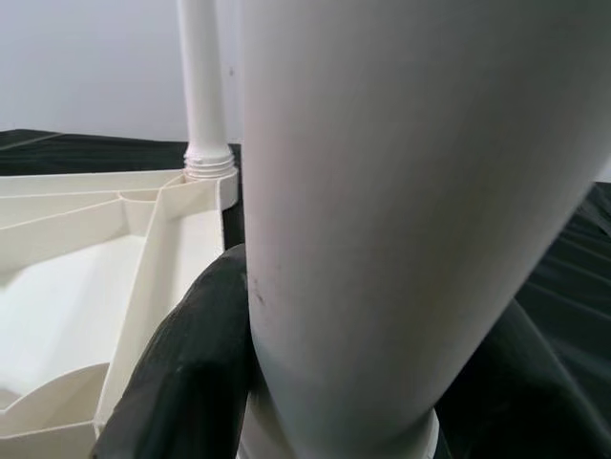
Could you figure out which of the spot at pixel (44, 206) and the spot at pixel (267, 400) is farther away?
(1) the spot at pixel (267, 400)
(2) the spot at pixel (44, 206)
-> 2
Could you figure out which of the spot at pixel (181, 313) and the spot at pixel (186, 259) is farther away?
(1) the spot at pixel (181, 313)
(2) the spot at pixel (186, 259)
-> 2
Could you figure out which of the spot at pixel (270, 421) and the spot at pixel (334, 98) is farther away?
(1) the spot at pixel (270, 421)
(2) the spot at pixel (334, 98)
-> 1
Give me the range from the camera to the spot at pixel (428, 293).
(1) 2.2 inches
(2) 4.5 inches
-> 1
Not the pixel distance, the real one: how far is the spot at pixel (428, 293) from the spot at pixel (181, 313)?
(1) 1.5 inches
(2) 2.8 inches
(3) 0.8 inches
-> 1
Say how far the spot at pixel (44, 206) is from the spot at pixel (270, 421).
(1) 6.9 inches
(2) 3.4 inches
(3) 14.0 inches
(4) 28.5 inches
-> 3
